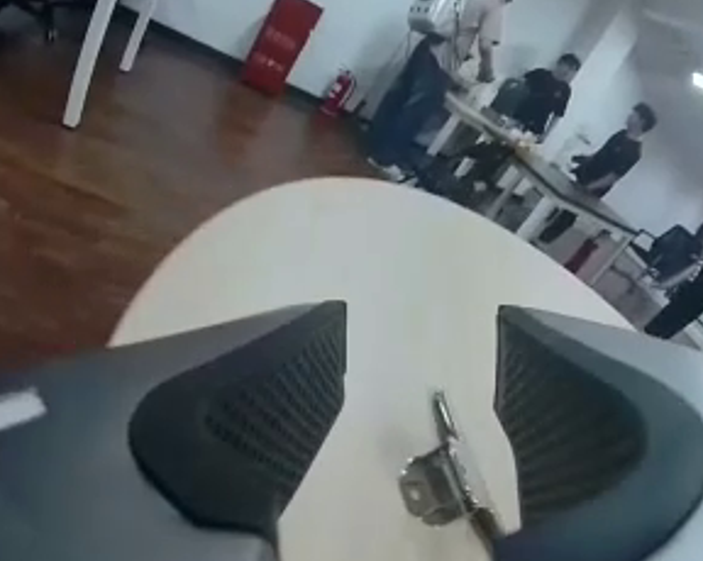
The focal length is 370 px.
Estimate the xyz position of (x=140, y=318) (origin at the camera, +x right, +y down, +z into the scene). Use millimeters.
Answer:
(-120, 27, 213)

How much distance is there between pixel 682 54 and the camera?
1985mm

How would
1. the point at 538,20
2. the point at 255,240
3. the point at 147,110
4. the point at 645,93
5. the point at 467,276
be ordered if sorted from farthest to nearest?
the point at 645,93 → the point at 538,20 → the point at 147,110 → the point at 467,276 → the point at 255,240

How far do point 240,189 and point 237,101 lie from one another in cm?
69.2

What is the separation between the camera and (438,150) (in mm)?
1700

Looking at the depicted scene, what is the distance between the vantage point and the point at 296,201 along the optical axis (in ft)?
1.198

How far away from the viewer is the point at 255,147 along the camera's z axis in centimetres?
145.2

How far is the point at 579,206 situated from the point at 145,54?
2.101 m

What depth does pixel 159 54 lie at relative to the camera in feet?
5.030

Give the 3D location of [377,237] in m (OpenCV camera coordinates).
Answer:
(0.028, -0.046, 0.410)

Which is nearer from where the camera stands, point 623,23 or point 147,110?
point 147,110

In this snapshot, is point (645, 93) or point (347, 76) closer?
point (347, 76)

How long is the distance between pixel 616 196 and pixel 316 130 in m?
3.085

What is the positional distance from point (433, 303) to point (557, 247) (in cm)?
266.4

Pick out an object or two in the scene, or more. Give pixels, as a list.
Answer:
- metal clip (435,476)

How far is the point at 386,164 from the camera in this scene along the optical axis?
6.186 ft

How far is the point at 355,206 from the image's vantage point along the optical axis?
0.418m

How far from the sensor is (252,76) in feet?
5.816
